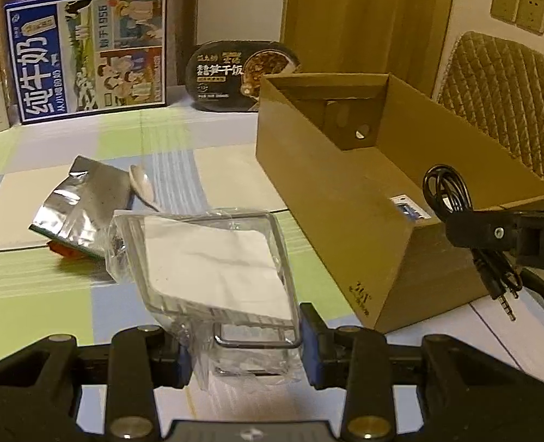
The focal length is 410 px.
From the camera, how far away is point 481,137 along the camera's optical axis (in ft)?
1.43

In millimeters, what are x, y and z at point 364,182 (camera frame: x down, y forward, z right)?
(-31, 324, 75)

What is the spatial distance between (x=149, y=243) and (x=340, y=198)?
24.9 cm

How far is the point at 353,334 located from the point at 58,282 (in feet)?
1.16

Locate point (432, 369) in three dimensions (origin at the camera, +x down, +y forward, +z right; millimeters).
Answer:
(34, 84, 37)

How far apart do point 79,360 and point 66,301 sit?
30.5 cm

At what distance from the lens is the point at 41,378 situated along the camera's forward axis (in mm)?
71

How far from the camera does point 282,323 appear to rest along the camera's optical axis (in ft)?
0.44

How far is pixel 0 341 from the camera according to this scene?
0.30 m

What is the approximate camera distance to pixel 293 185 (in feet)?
1.54

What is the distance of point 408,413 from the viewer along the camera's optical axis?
289mm

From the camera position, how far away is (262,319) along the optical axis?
13.3 cm

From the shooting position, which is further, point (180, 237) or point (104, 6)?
point (104, 6)

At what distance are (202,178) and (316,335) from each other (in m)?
0.45

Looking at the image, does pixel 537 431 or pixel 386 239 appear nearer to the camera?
pixel 537 431

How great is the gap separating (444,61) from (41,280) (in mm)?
1102

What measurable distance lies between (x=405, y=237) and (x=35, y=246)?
14.93 inches

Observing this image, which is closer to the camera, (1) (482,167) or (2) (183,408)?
(2) (183,408)

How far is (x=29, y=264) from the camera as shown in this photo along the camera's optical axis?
37.9cm

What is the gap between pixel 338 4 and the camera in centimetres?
82.2

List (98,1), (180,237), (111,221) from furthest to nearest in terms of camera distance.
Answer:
(98,1)
(111,221)
(180,237)

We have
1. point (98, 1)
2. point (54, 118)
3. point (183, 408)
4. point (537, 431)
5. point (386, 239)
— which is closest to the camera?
point (537, 431)

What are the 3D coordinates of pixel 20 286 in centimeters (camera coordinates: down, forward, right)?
(6.8, 35.3, -25.4)
